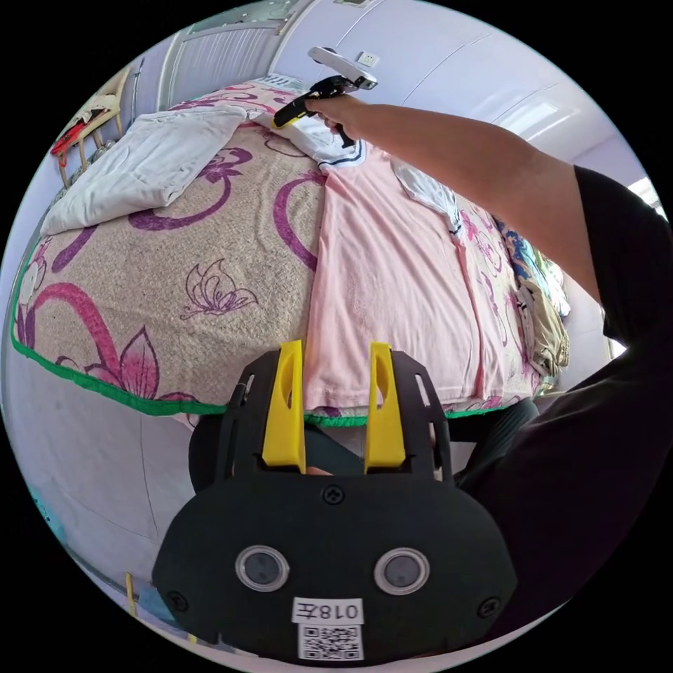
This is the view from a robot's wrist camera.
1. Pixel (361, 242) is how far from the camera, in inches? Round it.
10 inches
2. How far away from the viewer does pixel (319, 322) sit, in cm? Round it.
20 centimeters
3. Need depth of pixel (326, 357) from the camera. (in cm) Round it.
20 centimeters
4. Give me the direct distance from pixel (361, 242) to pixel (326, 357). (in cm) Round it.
17 centimeters
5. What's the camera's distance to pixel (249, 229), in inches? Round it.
7 inches
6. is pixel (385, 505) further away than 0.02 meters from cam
yes
